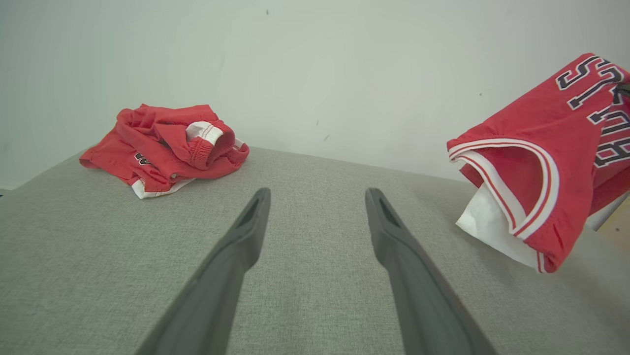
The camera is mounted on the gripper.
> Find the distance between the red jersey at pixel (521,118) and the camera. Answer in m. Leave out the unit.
0.287
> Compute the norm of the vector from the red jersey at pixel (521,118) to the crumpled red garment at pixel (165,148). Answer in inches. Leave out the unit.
17.2
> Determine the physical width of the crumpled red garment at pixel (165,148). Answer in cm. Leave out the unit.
11.4
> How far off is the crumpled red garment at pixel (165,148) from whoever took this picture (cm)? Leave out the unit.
28.0
